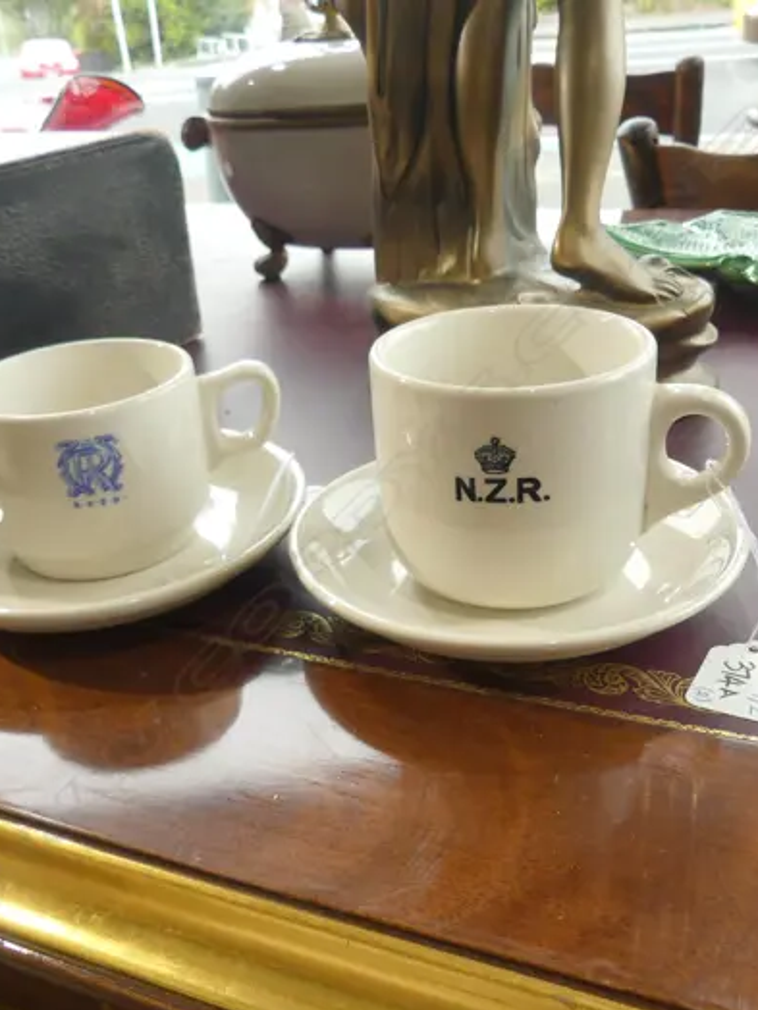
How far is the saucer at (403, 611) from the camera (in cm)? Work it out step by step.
Edge pixels: (287, 543), (738, 579)
Actual size ≈ 14.9 cm
Size in pixels = sqrt((738 - 287)^2 + (579 - 543)^2) = 452 px
Focal length ≈ 1230 px
Distance from the camera = focal length * actual size / size in pixels = 1230 * 14.9 / 452 = 40.5 cm
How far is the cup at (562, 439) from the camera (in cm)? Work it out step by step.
Edge pixels: (374, 451), (749, 451)
Actual size ≈ 11.8 cm
Size in pixels = 749 - 374 = 375 px
Distance from the camera = focal length * actual size / size in pixels = 1230 * 11.8 / 375 = 38.7 cm
